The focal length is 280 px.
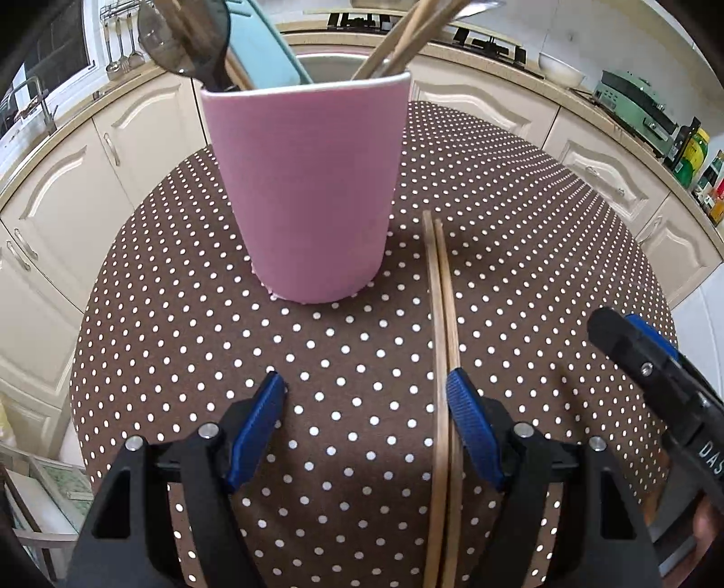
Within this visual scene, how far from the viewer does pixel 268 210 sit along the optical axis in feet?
0.309

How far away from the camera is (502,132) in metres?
0.309

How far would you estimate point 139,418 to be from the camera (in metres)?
0.104

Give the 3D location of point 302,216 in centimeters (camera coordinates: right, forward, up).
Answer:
(-2.2, 9.5, 3.1)

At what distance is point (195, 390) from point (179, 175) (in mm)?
218

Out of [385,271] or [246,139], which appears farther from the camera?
[385,271]

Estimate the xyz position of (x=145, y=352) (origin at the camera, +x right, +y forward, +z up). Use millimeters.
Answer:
(-127, 123, -28)

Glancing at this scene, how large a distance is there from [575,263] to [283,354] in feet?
0.759

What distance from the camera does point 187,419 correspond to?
0.358 feet

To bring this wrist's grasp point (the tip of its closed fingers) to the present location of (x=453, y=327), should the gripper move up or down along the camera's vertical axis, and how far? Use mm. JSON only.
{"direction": "up", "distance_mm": 22}

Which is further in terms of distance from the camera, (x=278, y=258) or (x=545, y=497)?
(x=278, y=258)

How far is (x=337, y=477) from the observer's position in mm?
104

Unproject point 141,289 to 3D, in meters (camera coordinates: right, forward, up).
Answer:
(-0.151, 0.144, 0.010)

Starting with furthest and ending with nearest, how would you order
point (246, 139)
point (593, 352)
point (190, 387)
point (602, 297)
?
point (602, 297)
point (593, 352)
point (190, 387)
point (246, 139)

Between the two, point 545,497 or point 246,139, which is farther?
point 246,139

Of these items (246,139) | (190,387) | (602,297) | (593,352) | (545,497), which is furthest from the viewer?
(602,297)

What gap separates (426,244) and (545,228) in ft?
0.408

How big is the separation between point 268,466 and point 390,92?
14.8 centimetres

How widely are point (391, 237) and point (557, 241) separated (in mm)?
150

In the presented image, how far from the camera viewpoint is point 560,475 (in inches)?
2.37

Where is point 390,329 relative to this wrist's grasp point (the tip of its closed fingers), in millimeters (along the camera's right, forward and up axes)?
(13, 13, 21)

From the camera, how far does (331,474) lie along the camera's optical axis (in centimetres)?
10.5

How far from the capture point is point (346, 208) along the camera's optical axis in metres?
0.097

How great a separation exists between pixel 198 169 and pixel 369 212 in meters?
0.220

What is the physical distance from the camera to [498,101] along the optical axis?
470 millimetres

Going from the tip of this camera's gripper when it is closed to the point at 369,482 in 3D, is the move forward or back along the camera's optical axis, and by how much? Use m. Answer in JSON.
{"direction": "back", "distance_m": 0.027}

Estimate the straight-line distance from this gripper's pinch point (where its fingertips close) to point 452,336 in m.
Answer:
0.051
